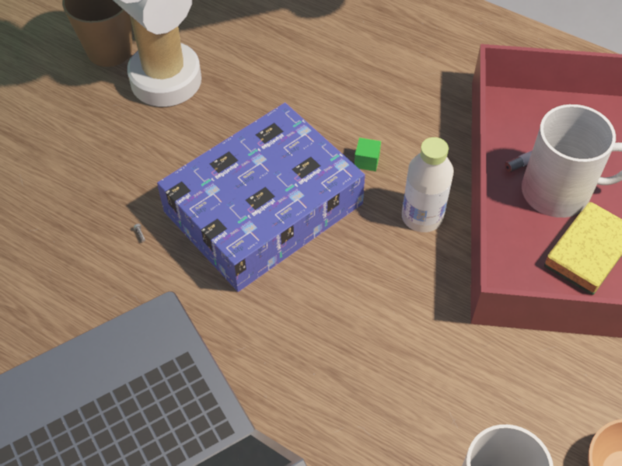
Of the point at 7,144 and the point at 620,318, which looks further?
the point at 7,144

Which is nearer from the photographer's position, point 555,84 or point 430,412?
point 430,412

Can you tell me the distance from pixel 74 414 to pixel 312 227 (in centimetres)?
34.5

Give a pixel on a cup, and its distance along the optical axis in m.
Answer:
(101, 35), 1.185 m

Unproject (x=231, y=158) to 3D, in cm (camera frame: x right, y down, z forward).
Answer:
(-9.7, -9.1, 107.6)

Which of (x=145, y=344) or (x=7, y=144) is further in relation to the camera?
(x=7, y=144)

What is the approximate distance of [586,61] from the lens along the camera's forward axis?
1.17 meters

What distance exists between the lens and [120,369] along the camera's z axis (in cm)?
97.6

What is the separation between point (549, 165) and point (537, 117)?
0.576 feet

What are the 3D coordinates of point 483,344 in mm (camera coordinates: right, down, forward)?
(197, 127, 1006)

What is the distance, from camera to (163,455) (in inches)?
36.29

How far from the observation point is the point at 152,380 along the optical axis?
0.97m

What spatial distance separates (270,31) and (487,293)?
21.57 inches

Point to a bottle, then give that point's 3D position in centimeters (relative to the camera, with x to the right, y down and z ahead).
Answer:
(428, 186), at (13.5, -5.3, 101.4)

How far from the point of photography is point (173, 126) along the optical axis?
3.894ft

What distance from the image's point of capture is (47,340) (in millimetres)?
1009

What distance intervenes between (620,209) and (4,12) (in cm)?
91.9

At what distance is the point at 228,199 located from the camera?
3.421 feet

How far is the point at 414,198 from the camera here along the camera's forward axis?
41.04 inches
